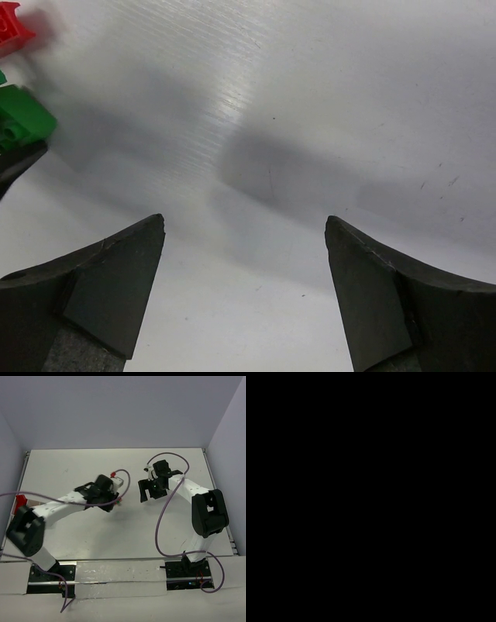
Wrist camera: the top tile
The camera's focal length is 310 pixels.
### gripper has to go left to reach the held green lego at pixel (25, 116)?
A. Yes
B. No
A. Yes

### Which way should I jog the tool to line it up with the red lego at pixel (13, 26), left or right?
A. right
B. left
B. left

